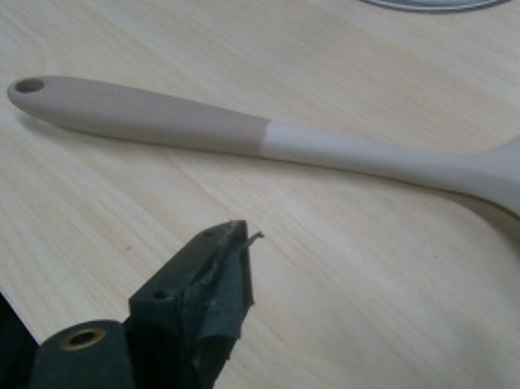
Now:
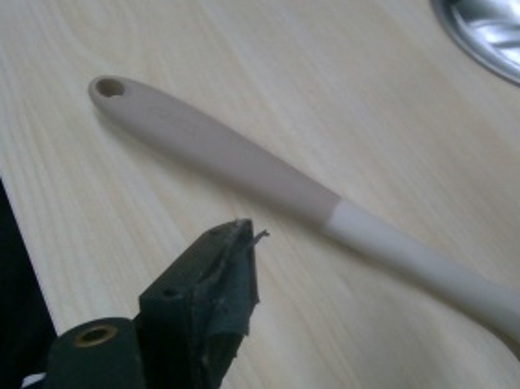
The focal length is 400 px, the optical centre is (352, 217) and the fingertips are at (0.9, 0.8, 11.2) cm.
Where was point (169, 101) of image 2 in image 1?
[89, 84]
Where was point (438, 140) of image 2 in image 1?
[350, 65]
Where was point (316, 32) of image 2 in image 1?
[220, 13]
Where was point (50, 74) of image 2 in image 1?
out of view
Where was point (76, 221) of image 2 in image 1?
[19, 213]
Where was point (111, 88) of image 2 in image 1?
[30, 87]
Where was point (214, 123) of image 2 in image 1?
[136, 91]
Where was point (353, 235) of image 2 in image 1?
[289, 147]
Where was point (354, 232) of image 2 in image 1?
[289, 143]
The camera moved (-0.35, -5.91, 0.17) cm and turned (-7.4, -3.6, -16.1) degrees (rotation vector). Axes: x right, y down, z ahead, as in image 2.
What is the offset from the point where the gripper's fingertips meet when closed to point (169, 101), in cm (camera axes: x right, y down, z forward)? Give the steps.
Match in image 1: (89, 84)
Lens distortion: small
With the camera's turn undone = (89, 84) rotated by (7.4, 3.6, 16.1) degrees = (163, -38)
Disparity in y = -38 − 101 = -139 px
Pixels from centre = -38 − 217 = -255 px
Depth = (focal length × move down − pixels from centre × move ahead) ÷ disparity = (400 × (-5.91) − (-255) × 0.17) ÷ (-139) = (-2364 − (-43.35)) ÷ (-139) = -2320.65 ÷ (-139) = 16.7 cm
Right of the camera = (x − centre x) × depth ÷ focal length = (169 − 352) × 16.7 ÷ 400 = -7.6 cm
Down from the camera = (y − centre y) × depth ÷ focal length = (101 − 217) × 16.7 ÷ 400 = -4.8 cm
From the fingertips = (right, down, depth) − fingertips = (-7.6, -4.8, 16.7) − (0.9, 0.8, 11.2) = (-8.5, -5.6, 5.5) cm
Is that point where the fingertips would close? no
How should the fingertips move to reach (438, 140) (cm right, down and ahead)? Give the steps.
Match in image 1: (350, 65)
Lens distortion: small
With the camera's turn undone = (350, 65) rotated by (7.4, 3.6, 16.1) degrees = (428, 12)
Disparity in y = 12 − 140 = -128 px
Pixels from centre = 12 − 217 = -205 px
Depth = (focal length × move down − pixels from centre × move ahead) ÷ disparity = (400 × (-5.91) − (-205) × 0.17) ÷ (-128) = (-2364 − (-34.85)) ÷ (-128) = -2329.15 ÷ (-128) = 18.2 cm
Right of the camera = (x − centre x) × depth ÷ focal length = (438 − 352) × 18.2 ÷ 400 = 3.9 cm
Down from the camera = (y − centre y) × depth ÷ focal length = (140 − 217) × 18.2 ÷ 400 = -3.5 cm
From the fingertips = (right, down, depth) − fingertips = (3.9, -3.5, 18.2) − (0.9, 0.8, 11.2) = (3.0, -4.3, 7.0) cm
Is that point where the fingertips would close? no
